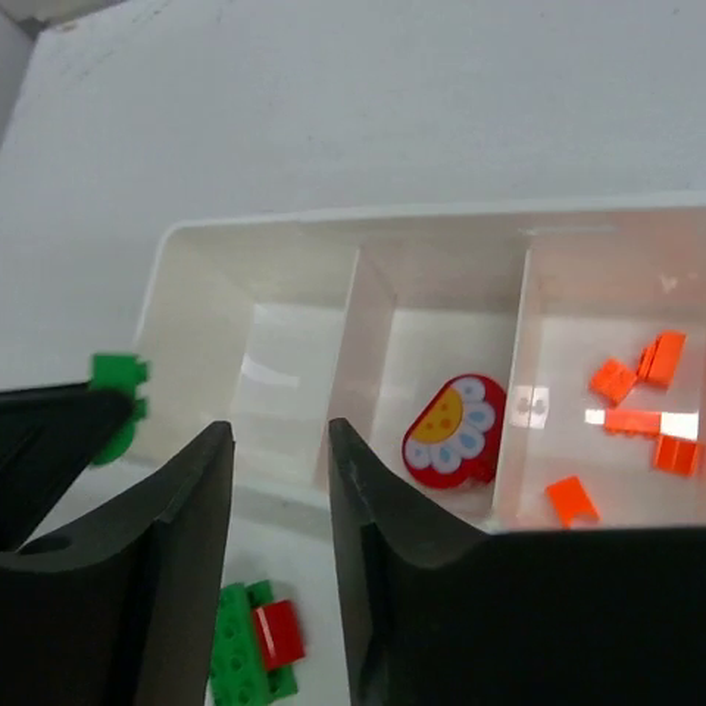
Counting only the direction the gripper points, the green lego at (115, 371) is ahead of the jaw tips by 6.7 cm.
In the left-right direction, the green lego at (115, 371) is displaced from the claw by 7.0 cm to the left.
